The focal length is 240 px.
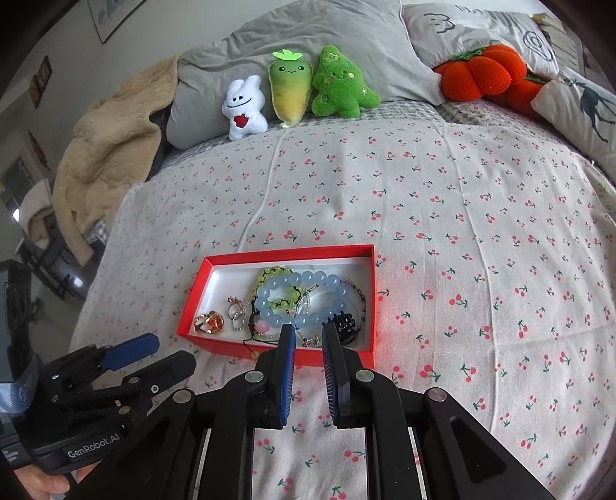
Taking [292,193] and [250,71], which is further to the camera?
[250,71]

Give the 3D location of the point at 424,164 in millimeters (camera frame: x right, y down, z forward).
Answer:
(169, -157, 293)

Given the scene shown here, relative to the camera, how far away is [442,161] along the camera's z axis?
28.7 cm

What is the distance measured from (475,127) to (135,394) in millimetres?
572

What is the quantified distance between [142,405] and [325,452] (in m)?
0.14

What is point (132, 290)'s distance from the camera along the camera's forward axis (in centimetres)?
33.1

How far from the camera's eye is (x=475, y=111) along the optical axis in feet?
1.26

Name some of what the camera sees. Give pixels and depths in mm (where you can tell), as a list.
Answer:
- light blue bead bracelet (304, 292)
- gold ring (210, 322)
- red open box (200, 283): 234 mm
- orange pumpkin (481, 73)
- green tree (341, 85): 412 mm
- yellow-green carrot (291, 92): 448 mm

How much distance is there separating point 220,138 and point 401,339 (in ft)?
2.37

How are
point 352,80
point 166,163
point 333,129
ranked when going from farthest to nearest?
1. point 166,163
2. point 352,80
3. point 333,129

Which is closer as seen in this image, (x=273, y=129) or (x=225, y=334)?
(x=225, y=334)

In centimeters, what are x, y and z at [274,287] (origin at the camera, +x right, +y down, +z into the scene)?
(-3.2, 1.5, 21.3)

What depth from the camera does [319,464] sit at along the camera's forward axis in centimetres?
14.6

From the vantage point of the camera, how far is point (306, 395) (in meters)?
0.18

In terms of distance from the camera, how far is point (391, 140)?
1.057 ft

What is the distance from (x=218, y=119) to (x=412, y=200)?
62.4 centimetres

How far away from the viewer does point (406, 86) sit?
18.10 inches

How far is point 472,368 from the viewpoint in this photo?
155 millimetres
